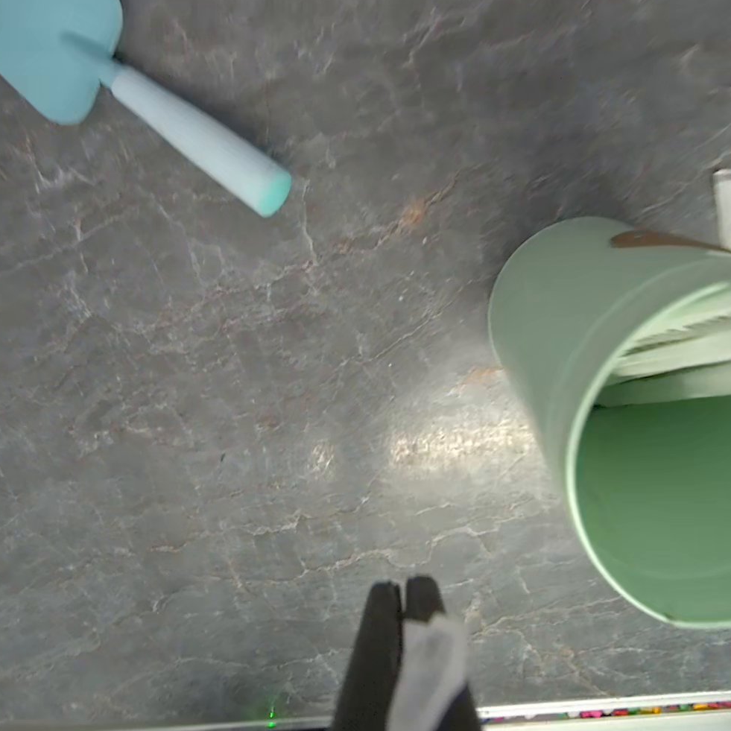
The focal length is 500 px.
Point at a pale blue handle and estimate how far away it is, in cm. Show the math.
Position in the image: (187, 128)
Edge pixels: (114, 68), (284, 201)
Size in pixels = sqrt((284 - 114)**2 + (201 - 68)**2) = 216 px
Physical size ~ 10.9 cm
Distance = focal length * physical size / size in pixels = 500 * 10.9 / 216 = 25.2 cm
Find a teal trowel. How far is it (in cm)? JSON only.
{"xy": [33, 7], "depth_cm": 25.9}
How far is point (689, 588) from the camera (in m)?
0.170
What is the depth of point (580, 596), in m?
0.347
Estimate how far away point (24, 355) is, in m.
0.321
